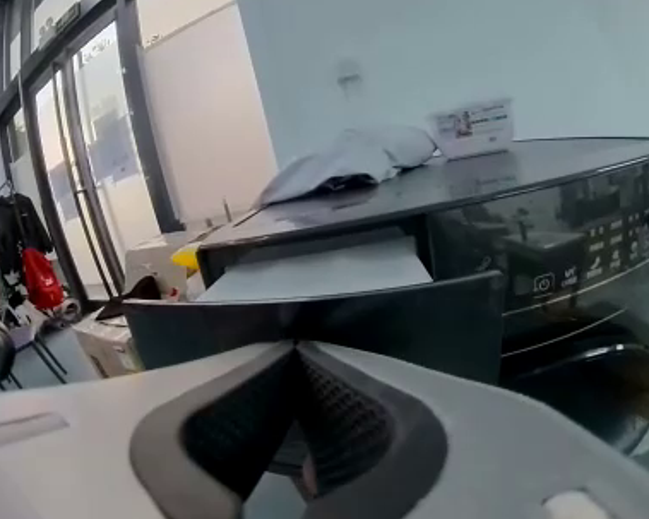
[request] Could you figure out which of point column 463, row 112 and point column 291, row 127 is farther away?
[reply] Point column 291, row 127.
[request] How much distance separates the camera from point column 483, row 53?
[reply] About 28.4 inches.
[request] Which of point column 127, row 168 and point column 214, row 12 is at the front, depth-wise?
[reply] Point column 214, row 12.
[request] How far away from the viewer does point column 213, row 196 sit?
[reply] About 56.3 inches.
